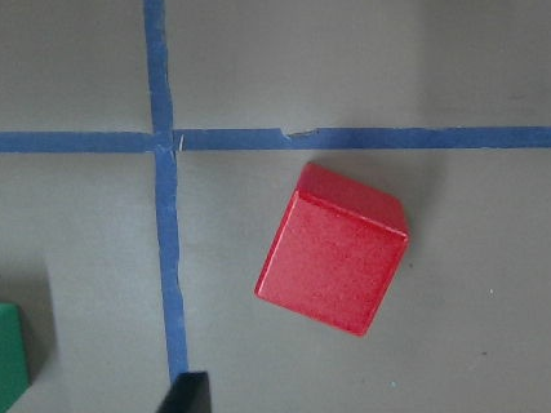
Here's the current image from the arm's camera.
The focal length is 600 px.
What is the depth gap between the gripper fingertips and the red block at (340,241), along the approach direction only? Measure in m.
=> Close to 0.078m.
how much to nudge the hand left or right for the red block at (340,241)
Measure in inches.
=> Approximately 0.5in left.
